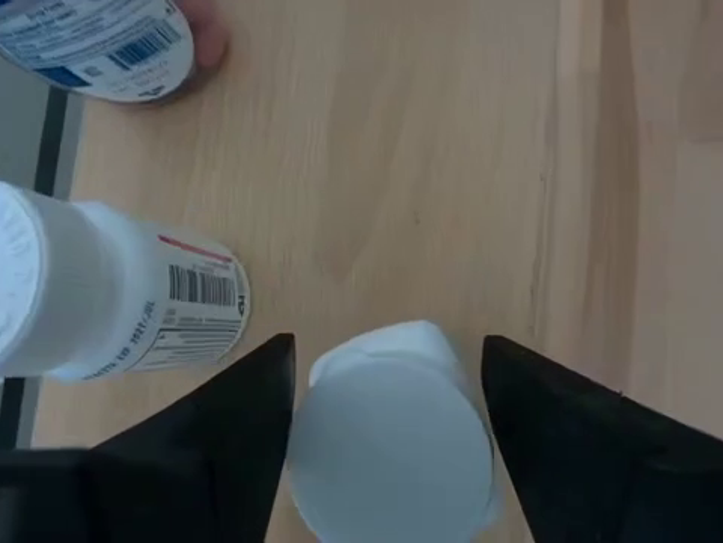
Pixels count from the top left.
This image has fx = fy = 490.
quick check: the spot at [407, 510] or the spot at [231, 236] closer to cam?
Answer:
The spot at [407, 510].
Where along the depth axis is the spot at [416, 113], counting from the camera?
Answer:
Around 7.2 inches.
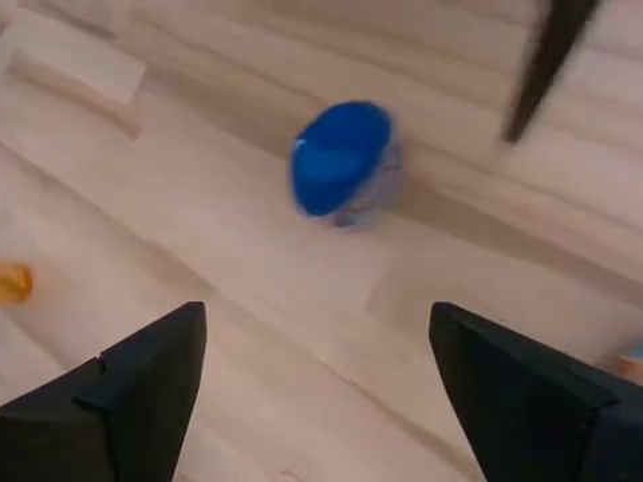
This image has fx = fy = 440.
quick check: the spot at [489, 110] or the spot at [228, 201] closer to cam?
Answer:
The spot at [489, 110].
Where along the depth axis is the spot at [331, 142], counting from the camera?
Answer:
Around 8.7 inches.
